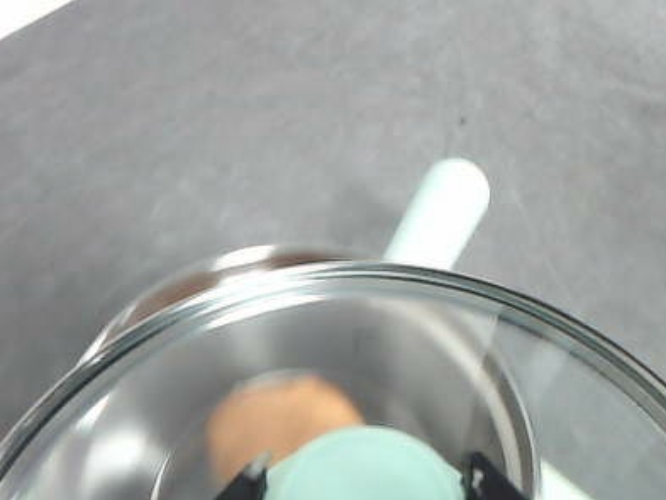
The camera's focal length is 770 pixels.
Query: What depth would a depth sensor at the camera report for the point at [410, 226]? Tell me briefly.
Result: Roughly 33.2 cm.
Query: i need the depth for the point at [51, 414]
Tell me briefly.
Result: Maybe 15.8 cm.
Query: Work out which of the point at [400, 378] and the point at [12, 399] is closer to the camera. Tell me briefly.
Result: The point at [400, 378] is closest.
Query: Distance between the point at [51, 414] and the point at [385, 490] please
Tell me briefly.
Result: My estimate is 8.4 cm.
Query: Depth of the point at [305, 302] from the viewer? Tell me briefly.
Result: Close to 17.9 cm.
